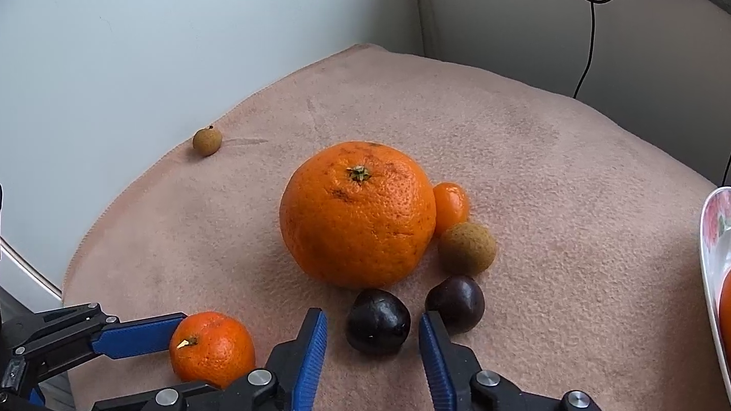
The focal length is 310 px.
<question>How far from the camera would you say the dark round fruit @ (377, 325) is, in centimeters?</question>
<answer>12 cm.</answer>
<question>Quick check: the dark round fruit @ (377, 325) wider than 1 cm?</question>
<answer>Yep.</answer>
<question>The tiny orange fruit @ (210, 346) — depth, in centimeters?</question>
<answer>11 cm.</answer>
